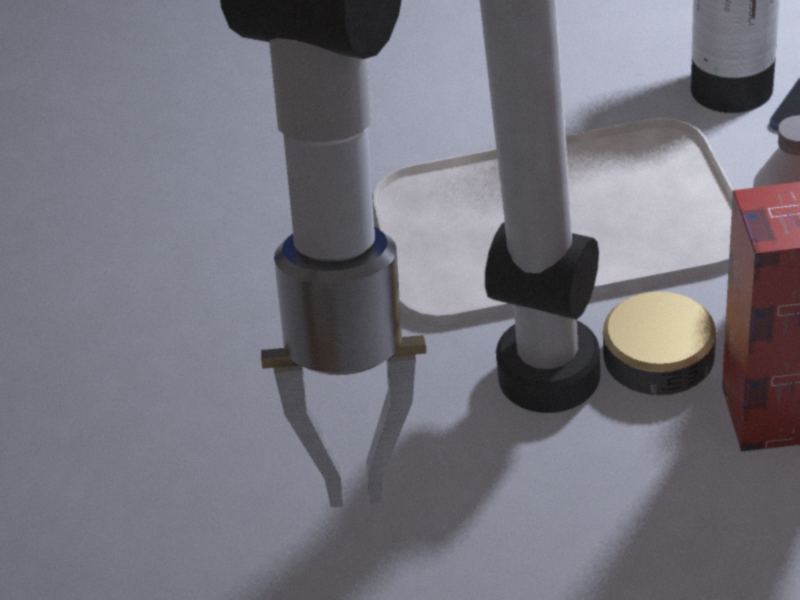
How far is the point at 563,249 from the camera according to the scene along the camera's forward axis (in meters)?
1.01

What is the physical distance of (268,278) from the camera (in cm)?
125.2

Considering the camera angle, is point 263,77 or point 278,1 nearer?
point 278,1

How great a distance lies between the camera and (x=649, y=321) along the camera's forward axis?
1114 mm

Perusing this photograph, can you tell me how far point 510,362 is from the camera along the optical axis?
43.32 inches

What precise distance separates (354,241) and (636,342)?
42.9cm

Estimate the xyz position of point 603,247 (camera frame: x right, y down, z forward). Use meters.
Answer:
(0.171, -0.044, 1.228)

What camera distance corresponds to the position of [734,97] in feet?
4.37

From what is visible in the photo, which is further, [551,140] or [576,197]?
[576,197]

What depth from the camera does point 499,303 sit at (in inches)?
46.45

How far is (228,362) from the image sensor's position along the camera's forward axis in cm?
118.4

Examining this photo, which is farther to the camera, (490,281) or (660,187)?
(660,187)

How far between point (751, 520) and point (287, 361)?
0.41 meters

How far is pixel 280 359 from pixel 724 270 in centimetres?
53.8

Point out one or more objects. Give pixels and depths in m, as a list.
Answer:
- tray [616, 200]: 1.269 m

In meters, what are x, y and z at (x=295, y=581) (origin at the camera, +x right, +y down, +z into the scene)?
(-0.073, 0.197, 1.021)

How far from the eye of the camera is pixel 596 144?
1.33 metres

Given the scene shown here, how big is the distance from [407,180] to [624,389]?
31.8 cm
